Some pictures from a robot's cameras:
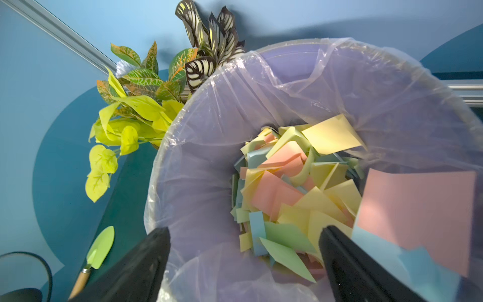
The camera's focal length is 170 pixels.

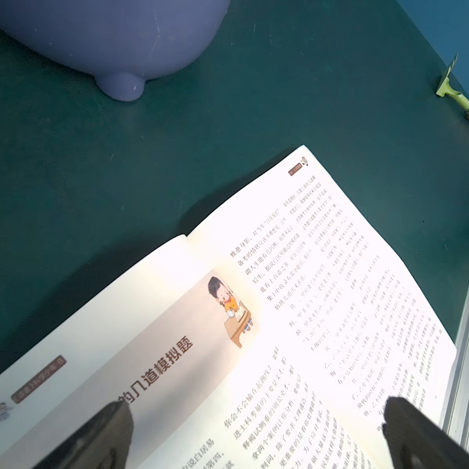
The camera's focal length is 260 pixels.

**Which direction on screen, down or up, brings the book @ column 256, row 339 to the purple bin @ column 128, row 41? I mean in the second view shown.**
Up

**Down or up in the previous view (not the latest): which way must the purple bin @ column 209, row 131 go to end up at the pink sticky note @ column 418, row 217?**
Down

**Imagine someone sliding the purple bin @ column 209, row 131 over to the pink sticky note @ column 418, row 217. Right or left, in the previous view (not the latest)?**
Right

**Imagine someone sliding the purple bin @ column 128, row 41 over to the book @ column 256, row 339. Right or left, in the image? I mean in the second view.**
Right

